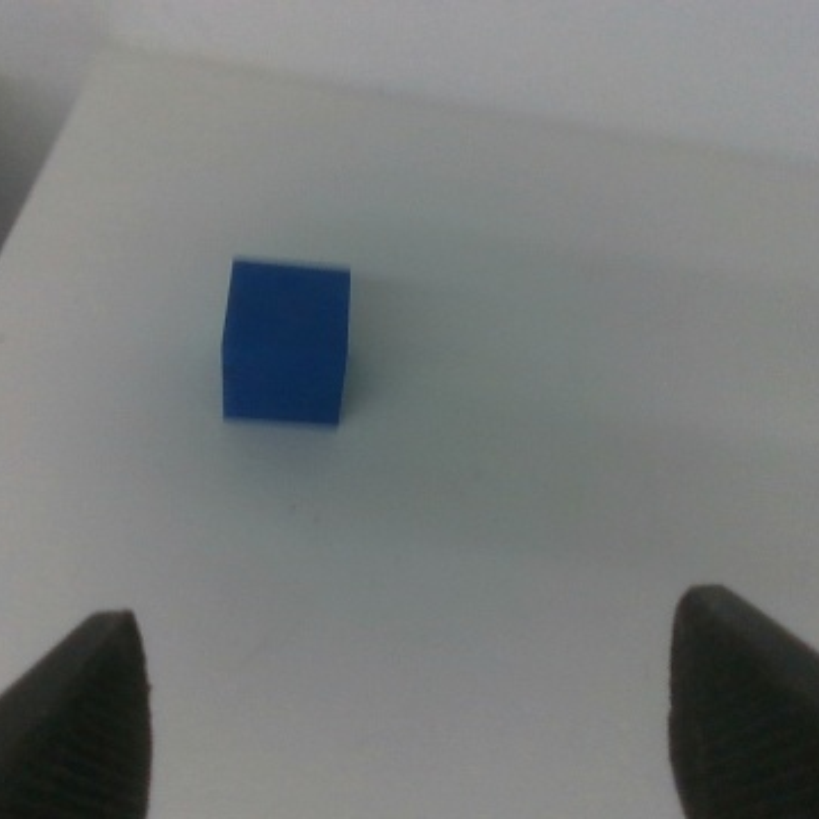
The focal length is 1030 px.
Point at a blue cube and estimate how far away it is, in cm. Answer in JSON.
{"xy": [287, 310], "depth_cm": 41.4}
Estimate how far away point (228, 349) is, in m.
0.401
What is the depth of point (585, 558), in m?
0.418
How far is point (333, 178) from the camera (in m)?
0.548
